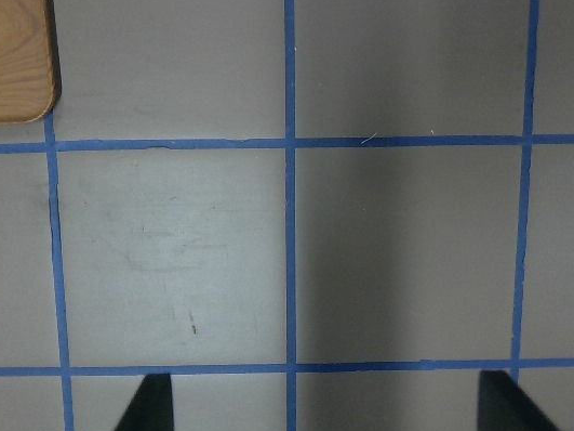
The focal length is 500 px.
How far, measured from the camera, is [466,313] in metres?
0.534

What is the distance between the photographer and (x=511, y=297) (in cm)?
53.2

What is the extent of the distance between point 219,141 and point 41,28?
203 mm

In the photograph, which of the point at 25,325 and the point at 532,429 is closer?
the point at 532,429

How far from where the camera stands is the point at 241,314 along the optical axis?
0.531m

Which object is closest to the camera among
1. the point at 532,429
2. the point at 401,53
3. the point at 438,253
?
the point at 532,429

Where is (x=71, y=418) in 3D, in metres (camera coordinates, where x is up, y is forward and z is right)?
(-0.219, 0.545, -0.233)

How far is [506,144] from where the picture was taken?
0.508 metres

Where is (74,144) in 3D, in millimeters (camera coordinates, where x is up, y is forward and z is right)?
(71, 500, -214)

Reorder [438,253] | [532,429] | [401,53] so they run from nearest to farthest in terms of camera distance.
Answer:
[532,429], [401,53], [438,253]

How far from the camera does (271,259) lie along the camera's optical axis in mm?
522

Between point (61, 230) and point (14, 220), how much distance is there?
0.048 metres

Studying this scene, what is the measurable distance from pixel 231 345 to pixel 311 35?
0.330m

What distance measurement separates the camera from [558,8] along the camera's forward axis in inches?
19.21

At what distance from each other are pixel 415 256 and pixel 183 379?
280 millimetres

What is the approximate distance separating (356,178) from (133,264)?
0.810 feet

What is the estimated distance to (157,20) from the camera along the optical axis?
19.03 inches

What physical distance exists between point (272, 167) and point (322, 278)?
0.128 meters

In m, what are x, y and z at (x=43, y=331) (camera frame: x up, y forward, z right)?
(-0.123, 0.530, -0.257)

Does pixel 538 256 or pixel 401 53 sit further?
pixel 538 256

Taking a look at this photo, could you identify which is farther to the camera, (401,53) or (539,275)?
(539,275)

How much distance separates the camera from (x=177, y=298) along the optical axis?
52.7 centimetres

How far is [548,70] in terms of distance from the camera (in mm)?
497
